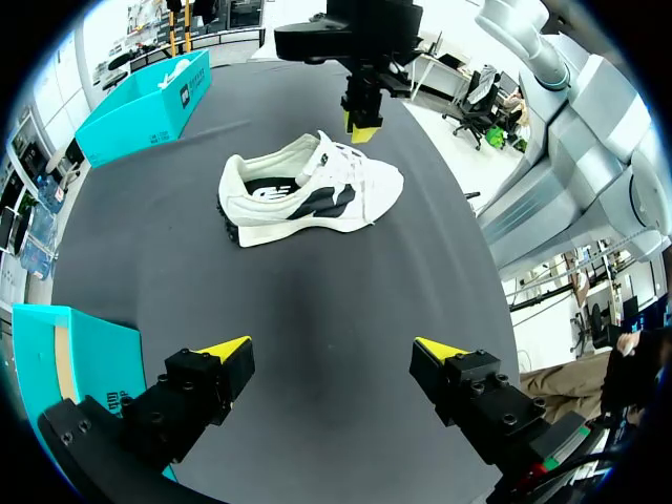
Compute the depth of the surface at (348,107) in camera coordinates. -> 8.3 inches
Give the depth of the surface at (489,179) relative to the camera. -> 79.0 inches
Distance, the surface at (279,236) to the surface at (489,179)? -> 106.0 inches
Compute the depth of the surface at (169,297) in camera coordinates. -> 9.5 inches
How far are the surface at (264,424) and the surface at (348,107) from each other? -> 15.4 inches
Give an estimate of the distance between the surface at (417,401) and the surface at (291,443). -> 7.2 inches
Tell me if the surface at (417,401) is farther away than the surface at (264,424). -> yes
